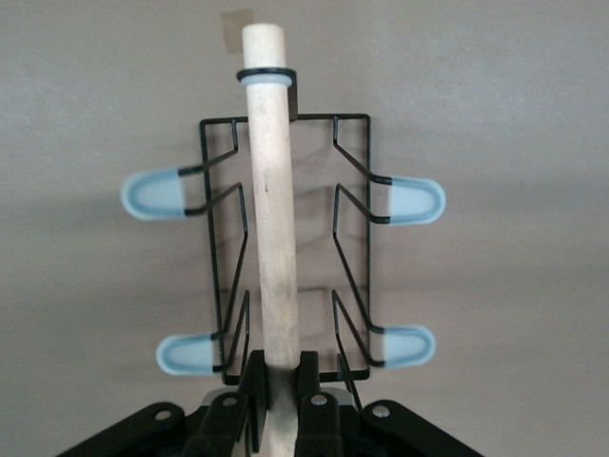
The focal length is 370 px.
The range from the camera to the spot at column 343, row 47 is 279 millimeters.
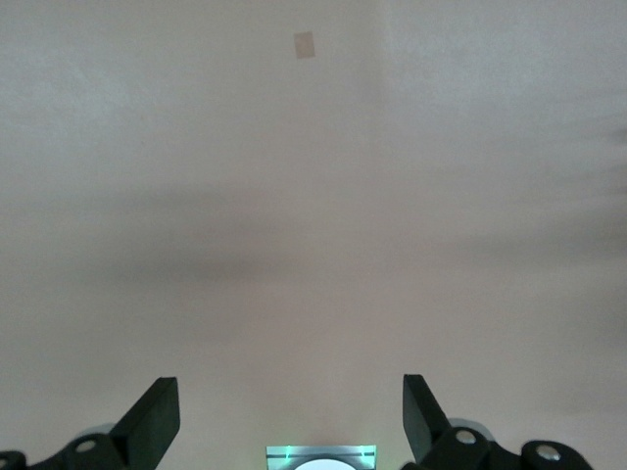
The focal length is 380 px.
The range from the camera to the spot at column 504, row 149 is 510 millimeters.
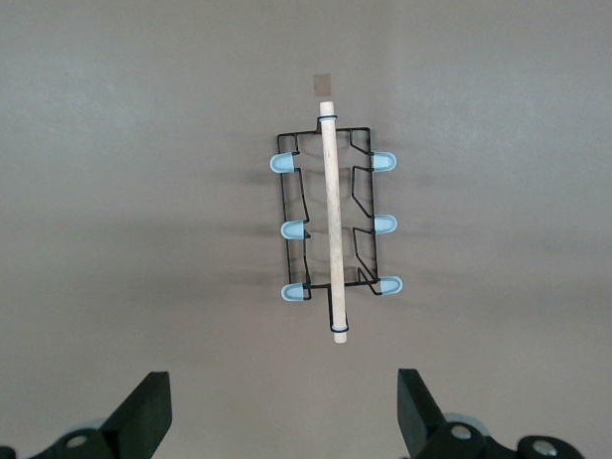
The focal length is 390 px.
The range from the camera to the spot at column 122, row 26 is 531 millimeters.
